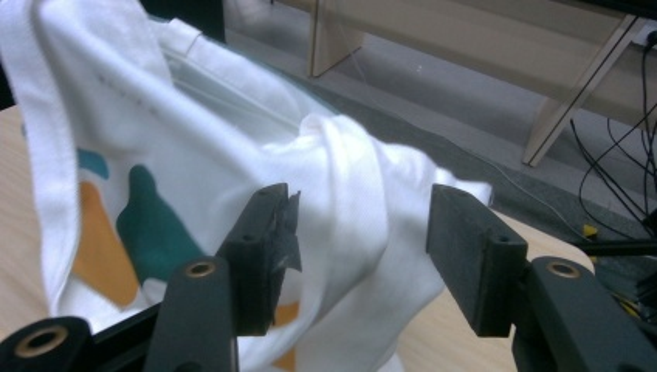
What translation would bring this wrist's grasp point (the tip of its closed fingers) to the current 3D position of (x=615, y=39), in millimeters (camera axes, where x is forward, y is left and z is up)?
(974, -931, 488)

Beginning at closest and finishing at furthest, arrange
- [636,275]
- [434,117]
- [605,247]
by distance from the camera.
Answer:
1. [605,247]
2. [636,275]
3. [434,117]

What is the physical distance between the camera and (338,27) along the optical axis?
1.679m

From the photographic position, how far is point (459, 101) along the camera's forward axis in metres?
1.758

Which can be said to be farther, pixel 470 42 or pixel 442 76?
pixel 442 76

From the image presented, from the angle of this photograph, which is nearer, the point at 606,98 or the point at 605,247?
the point at 605,247

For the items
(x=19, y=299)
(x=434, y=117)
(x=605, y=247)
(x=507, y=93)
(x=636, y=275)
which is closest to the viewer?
(x=19, y=299)

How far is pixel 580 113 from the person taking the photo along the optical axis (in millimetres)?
1818

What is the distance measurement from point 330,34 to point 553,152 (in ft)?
3.944

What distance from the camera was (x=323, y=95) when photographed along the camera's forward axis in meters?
1.643

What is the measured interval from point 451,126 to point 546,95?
0.400 m

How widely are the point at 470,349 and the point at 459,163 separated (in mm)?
1205

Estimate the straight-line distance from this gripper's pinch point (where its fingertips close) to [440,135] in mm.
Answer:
1534

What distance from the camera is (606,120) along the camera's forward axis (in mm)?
1794

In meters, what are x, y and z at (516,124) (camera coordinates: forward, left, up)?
(1.680, -0.954, 0.313)

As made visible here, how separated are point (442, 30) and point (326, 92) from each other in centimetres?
59.2

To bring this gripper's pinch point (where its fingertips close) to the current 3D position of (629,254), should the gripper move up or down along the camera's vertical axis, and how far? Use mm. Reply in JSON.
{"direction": "down", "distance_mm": 200}

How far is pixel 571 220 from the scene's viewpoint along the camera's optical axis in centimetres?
127.9

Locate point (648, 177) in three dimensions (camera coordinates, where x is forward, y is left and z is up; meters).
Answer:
(1.458, -1.404, 0.042)

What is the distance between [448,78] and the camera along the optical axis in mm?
1914

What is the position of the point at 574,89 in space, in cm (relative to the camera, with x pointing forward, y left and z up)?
(124.2, -92.1, 36.5)

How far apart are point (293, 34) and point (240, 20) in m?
0.359

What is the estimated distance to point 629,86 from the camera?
1.159 meters

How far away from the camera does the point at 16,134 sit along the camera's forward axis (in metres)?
0.450

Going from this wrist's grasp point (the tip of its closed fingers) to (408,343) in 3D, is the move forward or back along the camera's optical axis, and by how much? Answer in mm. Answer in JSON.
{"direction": "forward", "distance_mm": 208}

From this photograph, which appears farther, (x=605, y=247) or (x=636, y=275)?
(x=636, y=275)

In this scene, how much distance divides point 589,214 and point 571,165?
28.9 cm
